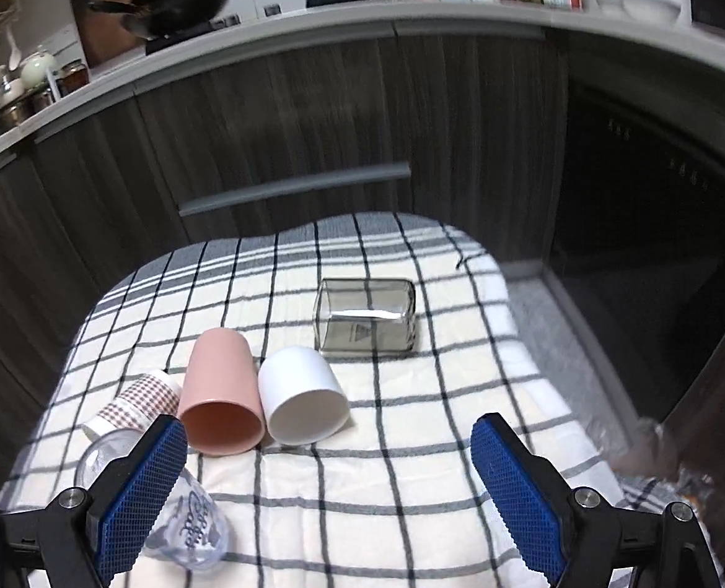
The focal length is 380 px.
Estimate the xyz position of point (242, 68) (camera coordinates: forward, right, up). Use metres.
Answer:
(0.682, -0.243, 0.488)

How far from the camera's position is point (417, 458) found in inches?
11.20

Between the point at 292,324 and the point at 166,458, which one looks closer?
the point at 166,458

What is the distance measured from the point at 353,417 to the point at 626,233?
2.265 feet

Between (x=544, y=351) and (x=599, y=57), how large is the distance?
0.743 metres

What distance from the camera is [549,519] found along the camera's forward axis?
0.206ft

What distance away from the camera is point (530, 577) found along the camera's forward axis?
0.618 ft

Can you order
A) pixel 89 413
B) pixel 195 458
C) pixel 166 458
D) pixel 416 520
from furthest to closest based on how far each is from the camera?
1. pixel 89 413
2. pixel 195 458
3. pixel 416 520
4. pixel 166 458

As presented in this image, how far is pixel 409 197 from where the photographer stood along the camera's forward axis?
3.049ft

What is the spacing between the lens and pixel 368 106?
775mm

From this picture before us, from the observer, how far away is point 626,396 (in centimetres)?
69.4

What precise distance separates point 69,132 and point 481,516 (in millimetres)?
1093

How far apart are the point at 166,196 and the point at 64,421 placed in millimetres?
676

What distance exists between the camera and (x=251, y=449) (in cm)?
30.0

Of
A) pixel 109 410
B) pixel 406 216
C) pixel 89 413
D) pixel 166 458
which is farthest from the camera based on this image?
pixel 406 216

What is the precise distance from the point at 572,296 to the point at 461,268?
2.140 ft

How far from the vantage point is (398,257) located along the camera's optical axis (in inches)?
19.50

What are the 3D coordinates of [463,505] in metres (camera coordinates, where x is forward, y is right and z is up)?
(0.247, 0.079, -0.156)

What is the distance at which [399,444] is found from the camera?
0.297 meters

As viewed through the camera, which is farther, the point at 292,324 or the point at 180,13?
the point at 180,13

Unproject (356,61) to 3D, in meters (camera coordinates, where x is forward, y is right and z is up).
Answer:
(0.704, -0.002, 0.497)

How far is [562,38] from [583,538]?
969 mm

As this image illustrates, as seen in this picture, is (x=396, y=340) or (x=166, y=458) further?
(x=396, y=340)
